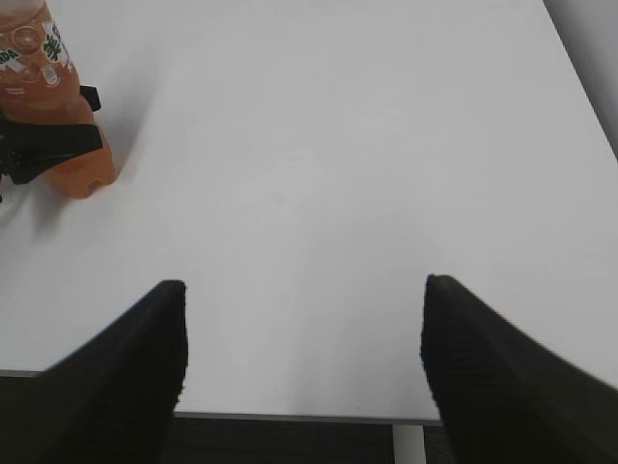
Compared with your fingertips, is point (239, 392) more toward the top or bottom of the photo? Point (239, 392) is nearer the bottom of the photo than the fingertips.
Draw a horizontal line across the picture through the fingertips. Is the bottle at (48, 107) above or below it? The bottle at (48, 107) appears above the fingertips in the picture.
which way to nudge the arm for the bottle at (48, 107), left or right Going by the photo, left.
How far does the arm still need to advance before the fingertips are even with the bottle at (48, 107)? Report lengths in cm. Still 26.3 cm.
